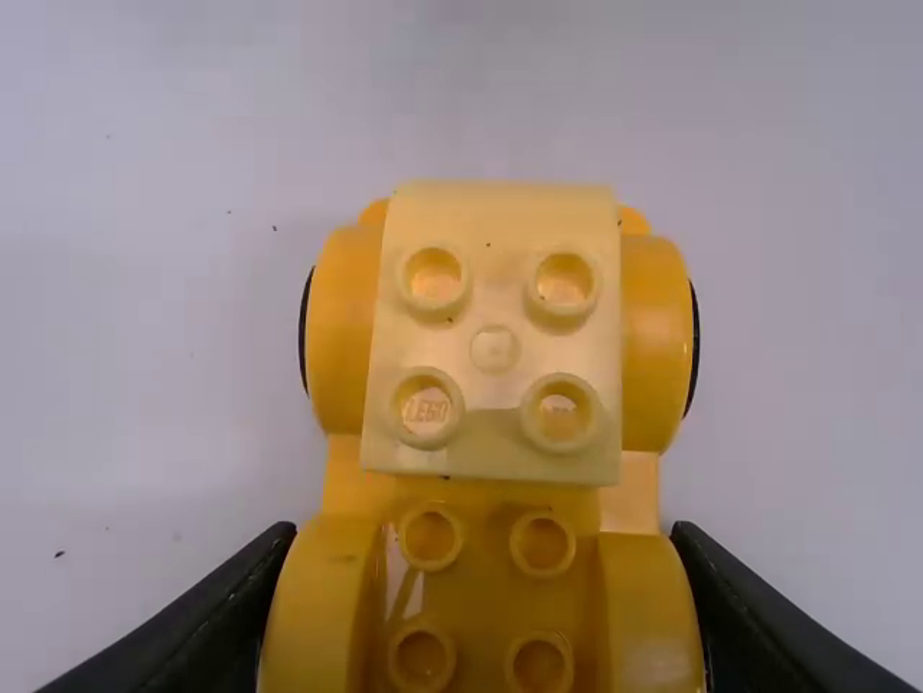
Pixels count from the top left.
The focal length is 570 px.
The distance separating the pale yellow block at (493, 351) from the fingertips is 42 millimeters.
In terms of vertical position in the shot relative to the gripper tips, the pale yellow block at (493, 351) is further up.
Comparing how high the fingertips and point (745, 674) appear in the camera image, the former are higher.
